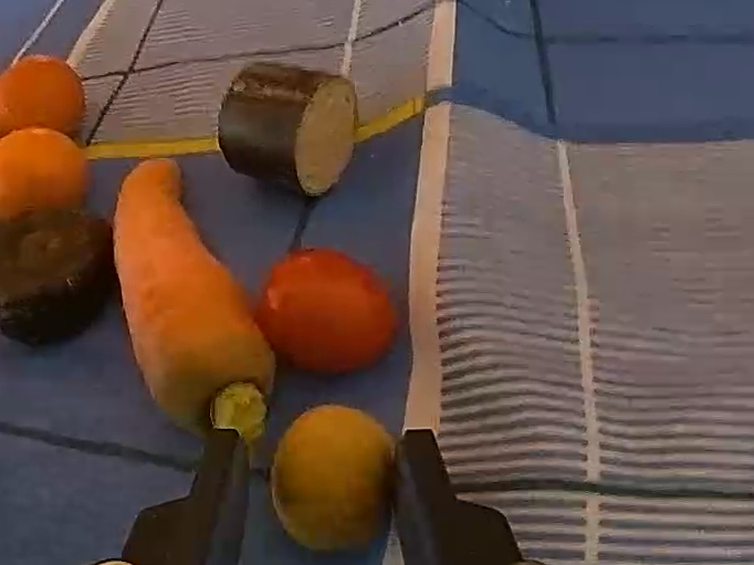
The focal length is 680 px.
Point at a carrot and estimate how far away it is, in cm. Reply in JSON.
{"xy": [201, 352], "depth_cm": 14.1}
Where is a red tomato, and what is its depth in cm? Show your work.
Position in the image: (324, 312)
Endpoints: (264, 288), (392, 339)
Size in pixels = √((392 - 264)² + (339 - 288)²) = 138 px
Physical size ≈ 3.1 cm
Depth = focal length · physical size / size in pixels = 680 · 3.1 / 138 = 15.3 cm
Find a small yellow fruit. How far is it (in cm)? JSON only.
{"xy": [336, 456], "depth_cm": 12.3}
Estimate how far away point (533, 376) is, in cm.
13.9
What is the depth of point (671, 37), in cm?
20.2
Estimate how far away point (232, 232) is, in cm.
19.6
